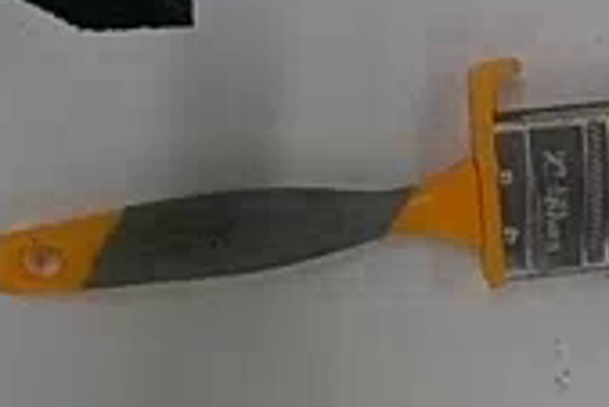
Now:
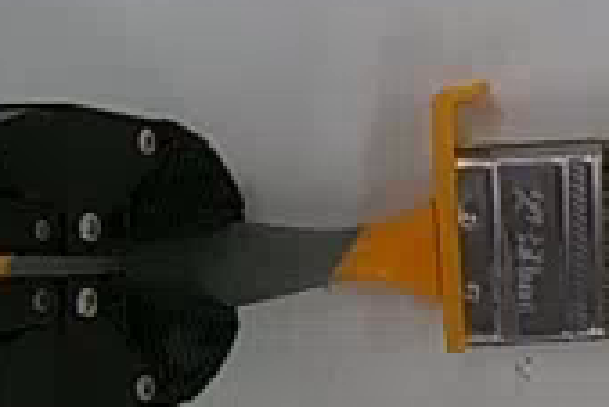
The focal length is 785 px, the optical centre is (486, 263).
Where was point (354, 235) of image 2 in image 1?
moved
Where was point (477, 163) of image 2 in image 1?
moved
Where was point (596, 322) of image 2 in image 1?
moved
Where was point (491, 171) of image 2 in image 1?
moved
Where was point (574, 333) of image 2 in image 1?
moved
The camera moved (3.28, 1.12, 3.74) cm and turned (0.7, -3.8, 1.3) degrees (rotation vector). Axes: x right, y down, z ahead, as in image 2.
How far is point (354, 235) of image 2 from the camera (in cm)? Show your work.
In image 1: it moved, so can't triangulate
Depth by eye ≈ 19.5 cm
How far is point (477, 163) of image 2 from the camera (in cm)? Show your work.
In image 1: it moved, so can't triangulate
Depth by eye ≈ 18.7 cm
